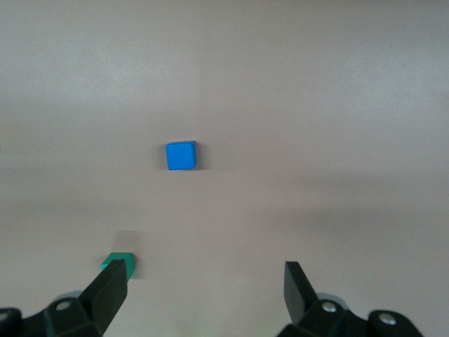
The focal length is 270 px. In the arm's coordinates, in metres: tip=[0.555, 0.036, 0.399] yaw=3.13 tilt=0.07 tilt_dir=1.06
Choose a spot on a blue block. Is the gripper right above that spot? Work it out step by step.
Blue block: at (181, 152)
Spot straight below the gripper: (225, 164)
Offset right in the image ≈ -0.080 m
Offset up in the image ≈ 0.030 m
Image right, in the arm's axes = (cos(yaw), sin(yaw)) = (cos(3.13), sin(3.13)) = (-1.000, 0.012)
Image up, in the arm's axes = (-sin(yaw), cos(yaw)) = (-0.012, -1.000)
Move = offset right * image right + offset up * image up = -0.080 * (-1.000, 0.012) + 0.030 * (-0.012, -1.000) = (0.080, -0.031) m
Goal = tip + move = (0.555, 0.036) + (0.080, -0.031) = (0.635, 0.005) m
Distance to move = sqrt(0.080^2 + (-0.031)^2) = 0.086 m
Lined up (within 0.02 m)? 0.086 >= 0.02, so no
